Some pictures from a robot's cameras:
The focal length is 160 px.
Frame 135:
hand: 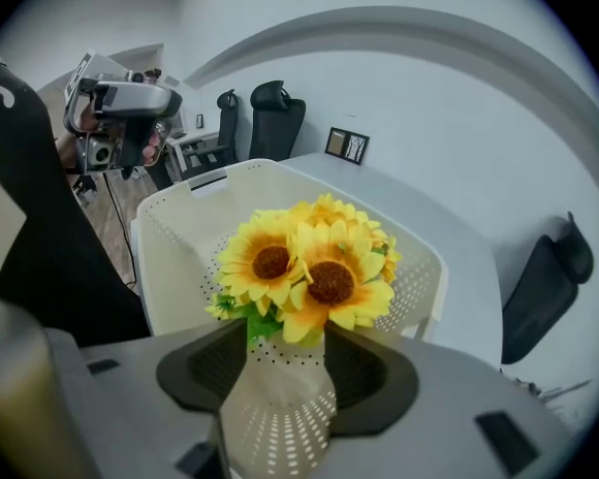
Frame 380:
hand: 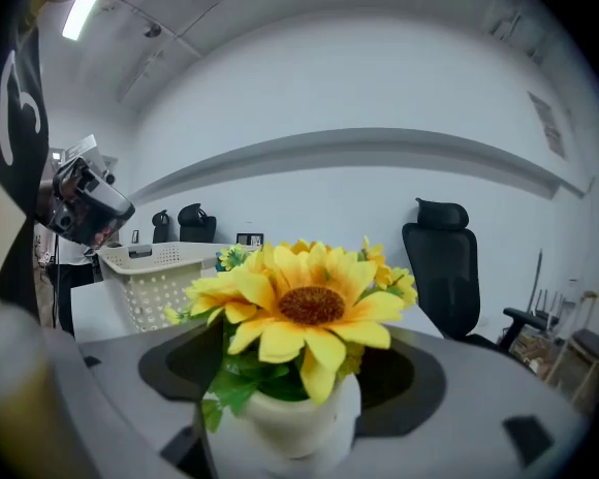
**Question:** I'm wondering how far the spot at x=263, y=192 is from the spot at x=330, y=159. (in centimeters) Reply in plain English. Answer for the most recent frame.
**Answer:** The segment joining the spot at x=330, y=159 and the spot at x=263, y=192 has a length of 46.9 centimeters.

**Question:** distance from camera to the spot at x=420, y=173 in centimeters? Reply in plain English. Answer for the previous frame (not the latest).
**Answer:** From the lens, the spot at x=420, y=173 is about 58.3 centimeters away.

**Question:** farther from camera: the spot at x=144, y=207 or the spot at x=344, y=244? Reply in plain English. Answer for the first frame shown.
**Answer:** Between the spot at x=344, y=244 and the spot at x=144, y=207, the one that lies farther from the camera is the spot at x=144, y=207.

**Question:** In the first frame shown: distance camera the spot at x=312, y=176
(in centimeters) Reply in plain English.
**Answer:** The camera sees the spot at x=312, y=176 at a depth of 58.2 centimeters.

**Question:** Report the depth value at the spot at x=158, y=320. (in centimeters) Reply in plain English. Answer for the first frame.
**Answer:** The spot at x=158, y=320 lies at roughly 8.8 centimeters from the camera.

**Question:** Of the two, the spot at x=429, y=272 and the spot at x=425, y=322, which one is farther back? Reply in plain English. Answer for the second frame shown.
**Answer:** Measured from the camera, the farther of the spot at x=429, y=272 and the spot at x=425, y=322 is the spot at x=429, y=272.

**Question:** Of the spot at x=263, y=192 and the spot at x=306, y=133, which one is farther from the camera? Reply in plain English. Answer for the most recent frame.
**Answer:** Of the spot at x=306, y=133 and the spot at x=263, y=192, the one sitting further away is the spot at x=263, y=192.

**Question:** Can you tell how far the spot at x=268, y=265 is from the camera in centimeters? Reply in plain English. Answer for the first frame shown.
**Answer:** The camera is separated from the spot at x=268, y=265 by 10.8 centimeters.

